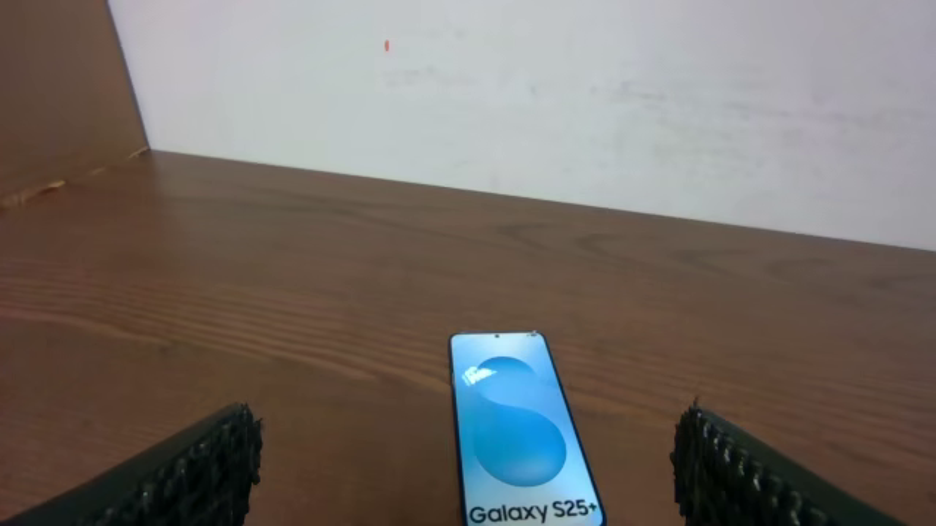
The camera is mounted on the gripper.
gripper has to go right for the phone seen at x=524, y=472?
Yes
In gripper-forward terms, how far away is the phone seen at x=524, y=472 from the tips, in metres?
About 0.117m
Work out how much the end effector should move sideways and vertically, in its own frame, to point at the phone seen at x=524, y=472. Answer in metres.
Right: 0.030m, down: 0.150m
